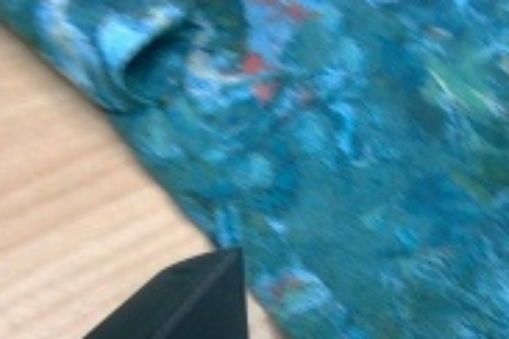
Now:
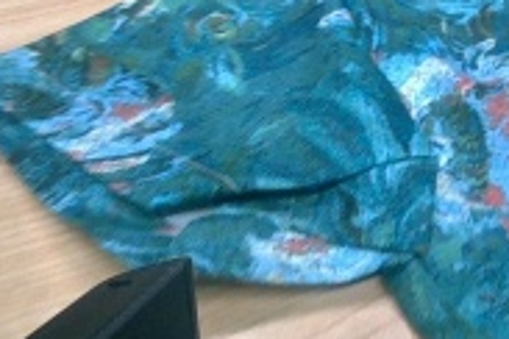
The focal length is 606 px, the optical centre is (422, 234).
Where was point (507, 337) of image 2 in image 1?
[247, 172]
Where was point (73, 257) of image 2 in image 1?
out of view
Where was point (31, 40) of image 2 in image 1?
out of view
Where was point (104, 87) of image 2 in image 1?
out of view
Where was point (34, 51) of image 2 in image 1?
out of view
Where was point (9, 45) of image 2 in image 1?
out of view
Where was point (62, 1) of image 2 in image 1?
out of view
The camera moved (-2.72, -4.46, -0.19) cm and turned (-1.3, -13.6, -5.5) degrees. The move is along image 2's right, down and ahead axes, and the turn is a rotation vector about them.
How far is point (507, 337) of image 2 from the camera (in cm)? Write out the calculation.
Match in image 1: (247, 172)
Lens distortion: small
Without the rotation = (247, 172) rotated by (1.3, 13.6, 5.5) degrees = (402, 151)
Parallax in y = 151 - 337 = -186 px
Pixels from centre = 151 - 234 = -83 px
Depth = (focal length * move down - pixels from centre * move ahead) / parallax = (606 * (-4.46) - (-83) * (-0.19)) / (-186) = (-2702.76 - 15.77) / (-186) = -2718.53 / (-186) = 14.6 cm
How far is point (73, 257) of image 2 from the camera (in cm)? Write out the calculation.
Match in image 1: out of view, so can't triangulate
Depth by eye: about 16.1 cm
